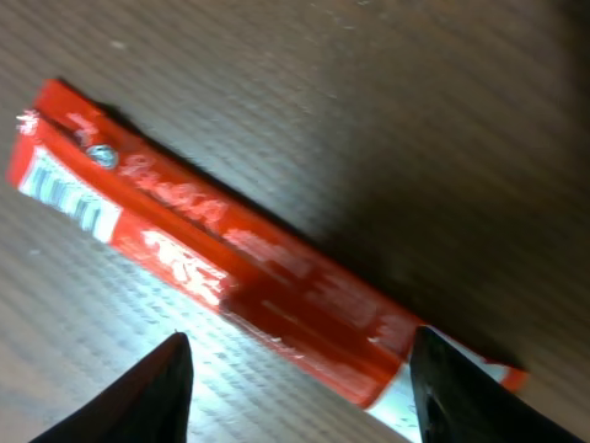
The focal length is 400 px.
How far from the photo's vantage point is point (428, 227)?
0.104m

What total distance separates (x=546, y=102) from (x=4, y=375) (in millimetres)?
187

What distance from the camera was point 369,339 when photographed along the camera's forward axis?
102 mm

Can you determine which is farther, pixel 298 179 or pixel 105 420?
pixel 298 179

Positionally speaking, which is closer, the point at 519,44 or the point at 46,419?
the point at 519,44

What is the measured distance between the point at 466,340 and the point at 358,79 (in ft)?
0.247

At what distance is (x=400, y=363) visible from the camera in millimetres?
101

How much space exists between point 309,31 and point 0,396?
159 millimetres

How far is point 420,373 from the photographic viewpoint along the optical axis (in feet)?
0.284

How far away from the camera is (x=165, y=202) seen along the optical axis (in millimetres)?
107

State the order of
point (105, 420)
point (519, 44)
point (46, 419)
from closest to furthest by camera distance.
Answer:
1. point (105, 420)
2. point (519, 44)
3. point (46, 419)

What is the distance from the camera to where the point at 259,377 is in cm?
12.1

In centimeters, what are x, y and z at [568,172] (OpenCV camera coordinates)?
(6.7, -1.2, 9.6)

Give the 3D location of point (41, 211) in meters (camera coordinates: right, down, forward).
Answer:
(-0.079, -0.003, 0.122)

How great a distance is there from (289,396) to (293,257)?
0.152 ft

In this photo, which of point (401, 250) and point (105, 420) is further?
point (401, 250)

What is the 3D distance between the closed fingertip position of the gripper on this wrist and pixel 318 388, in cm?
2.9

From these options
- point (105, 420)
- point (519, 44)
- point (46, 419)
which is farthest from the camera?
point (46, 419)

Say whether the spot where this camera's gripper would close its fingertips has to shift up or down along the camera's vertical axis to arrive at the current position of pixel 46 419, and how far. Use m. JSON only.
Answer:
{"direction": "down", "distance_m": 0.035}

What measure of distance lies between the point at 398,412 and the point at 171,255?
73mm

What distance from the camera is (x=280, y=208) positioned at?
0.110 m

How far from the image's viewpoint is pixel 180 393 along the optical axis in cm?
8.7

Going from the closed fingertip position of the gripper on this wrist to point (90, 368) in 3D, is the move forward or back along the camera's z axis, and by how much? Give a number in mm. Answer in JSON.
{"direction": "forward", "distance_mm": 36}

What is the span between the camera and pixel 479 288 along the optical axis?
105mm

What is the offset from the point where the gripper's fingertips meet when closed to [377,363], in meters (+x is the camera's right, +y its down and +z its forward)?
(0.022, 0.002, 0.006)

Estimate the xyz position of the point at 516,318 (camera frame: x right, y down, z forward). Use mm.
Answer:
(59, 26, 105)

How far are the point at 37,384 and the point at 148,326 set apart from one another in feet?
0.165
